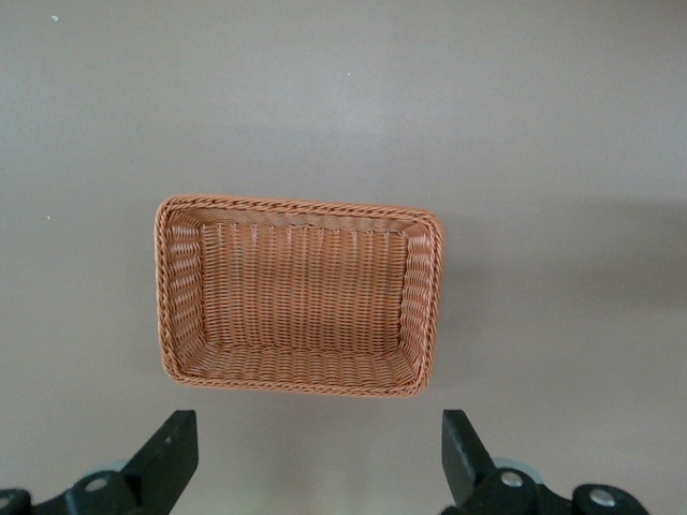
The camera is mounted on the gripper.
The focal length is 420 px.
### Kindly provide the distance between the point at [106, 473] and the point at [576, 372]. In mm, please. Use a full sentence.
The point at [106, 473] and the point at [576, 372] are 636 millimeters apart.

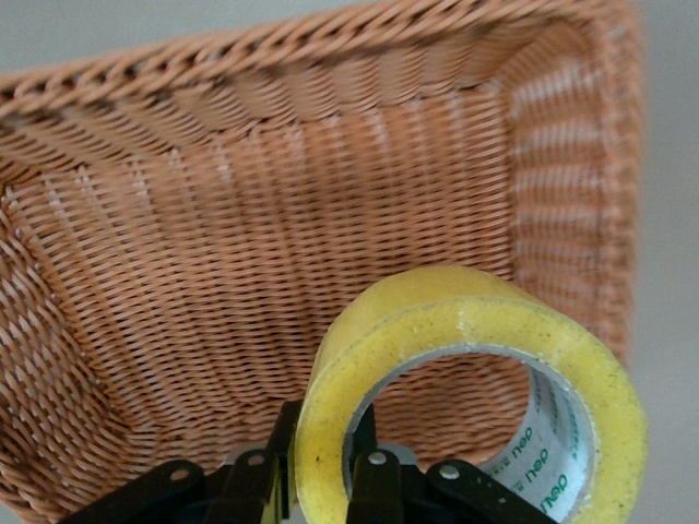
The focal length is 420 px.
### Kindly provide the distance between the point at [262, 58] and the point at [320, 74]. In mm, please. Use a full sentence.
The point at [262, 58] and the point at [320, 74] are 31 millimeters apart.

